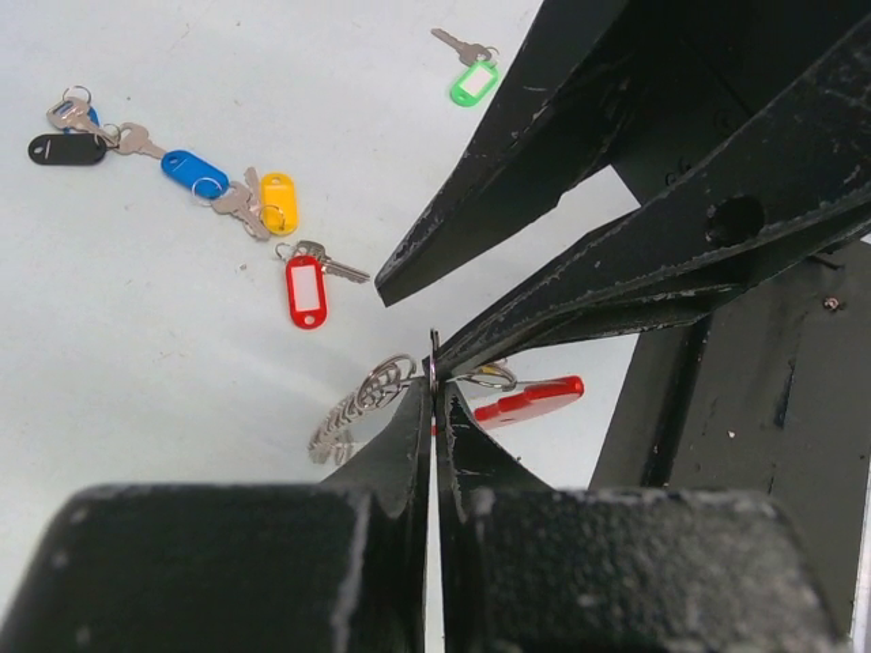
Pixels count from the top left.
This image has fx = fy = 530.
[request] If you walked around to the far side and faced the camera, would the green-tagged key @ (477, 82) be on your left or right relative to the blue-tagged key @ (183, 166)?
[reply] left
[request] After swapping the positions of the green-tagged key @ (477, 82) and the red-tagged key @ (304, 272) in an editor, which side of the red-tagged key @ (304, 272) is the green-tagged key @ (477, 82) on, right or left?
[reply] left
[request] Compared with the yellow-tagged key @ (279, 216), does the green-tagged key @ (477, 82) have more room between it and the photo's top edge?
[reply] no
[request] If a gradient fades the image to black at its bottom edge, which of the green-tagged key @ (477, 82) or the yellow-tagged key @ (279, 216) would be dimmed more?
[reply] the yellow-tagged key
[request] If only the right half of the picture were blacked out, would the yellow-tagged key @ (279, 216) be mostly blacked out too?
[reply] no
